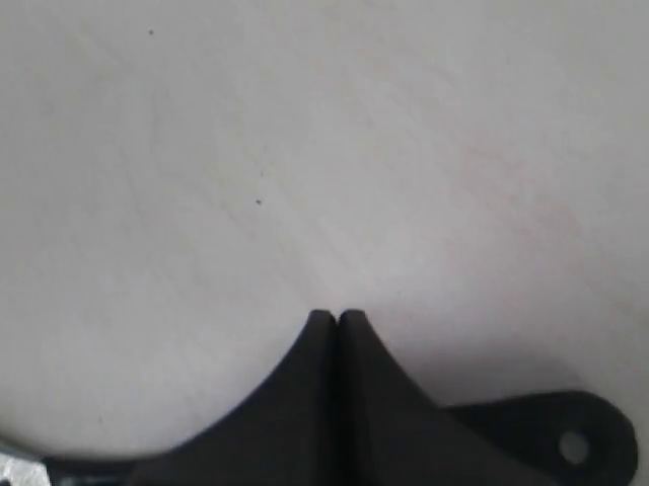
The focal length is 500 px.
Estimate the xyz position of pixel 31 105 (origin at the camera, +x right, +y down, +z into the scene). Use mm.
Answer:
(-82, -33, 143)

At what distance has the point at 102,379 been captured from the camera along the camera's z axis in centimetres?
12.0

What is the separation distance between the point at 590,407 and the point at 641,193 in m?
0.05

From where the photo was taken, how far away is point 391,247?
0.400ft

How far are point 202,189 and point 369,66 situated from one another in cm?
5.6

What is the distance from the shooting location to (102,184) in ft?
0.44

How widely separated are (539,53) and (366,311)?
8.2 cm

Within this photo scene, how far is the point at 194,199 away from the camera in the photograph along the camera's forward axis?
0.13 m

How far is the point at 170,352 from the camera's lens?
12.0 cm

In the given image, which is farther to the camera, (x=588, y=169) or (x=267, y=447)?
(x=588, y=169)

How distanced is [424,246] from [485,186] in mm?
22

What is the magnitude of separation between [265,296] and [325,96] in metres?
0.06

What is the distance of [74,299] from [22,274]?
1.6cm

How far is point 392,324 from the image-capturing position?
0.385 ft

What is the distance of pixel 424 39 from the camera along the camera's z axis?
137mm

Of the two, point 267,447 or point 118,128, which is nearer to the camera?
point 267,447

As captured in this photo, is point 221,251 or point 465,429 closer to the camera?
point 465,429

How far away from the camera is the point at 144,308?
12.4 centimetres

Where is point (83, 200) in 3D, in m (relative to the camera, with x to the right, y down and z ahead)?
(-0.064, -0.006, 0.134)

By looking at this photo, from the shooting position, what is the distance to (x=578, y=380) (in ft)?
0.36

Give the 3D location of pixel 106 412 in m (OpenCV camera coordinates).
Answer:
(-0.051, 0.045, 0.118)
